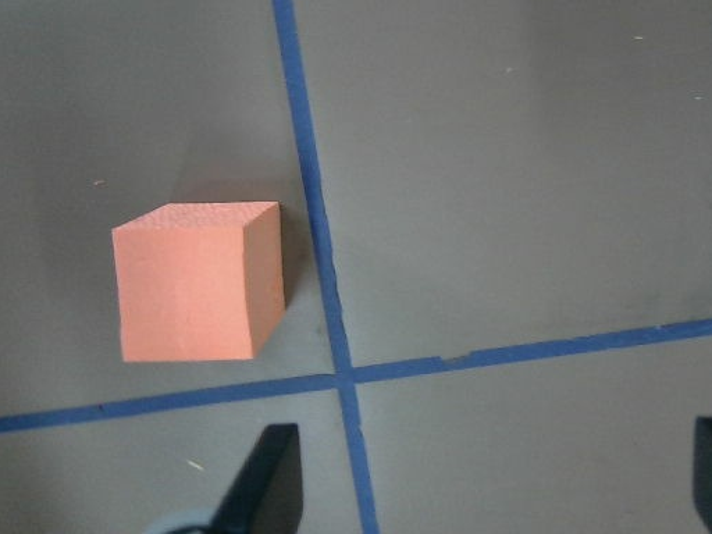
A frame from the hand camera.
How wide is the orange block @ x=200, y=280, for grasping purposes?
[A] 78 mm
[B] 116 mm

[A] 78 mm

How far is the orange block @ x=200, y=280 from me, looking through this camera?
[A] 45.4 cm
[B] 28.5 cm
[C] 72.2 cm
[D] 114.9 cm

[B] 28.5 cm

